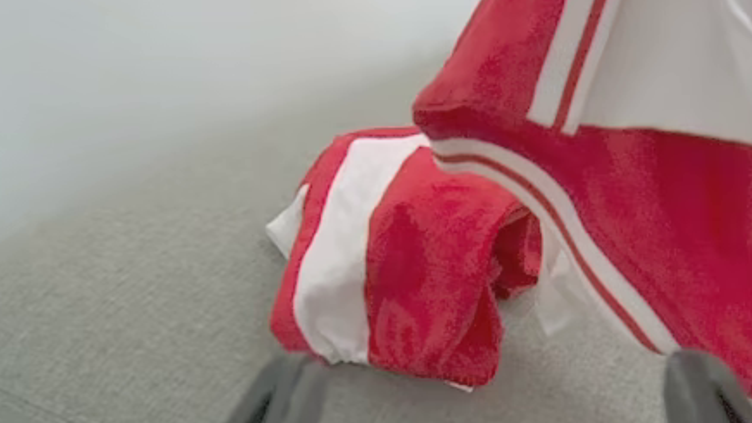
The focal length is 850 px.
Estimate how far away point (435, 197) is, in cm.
37.8
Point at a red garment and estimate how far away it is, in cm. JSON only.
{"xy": [413, 246], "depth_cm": 37.3}
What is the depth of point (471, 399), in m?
0.399
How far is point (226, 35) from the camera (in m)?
0.787
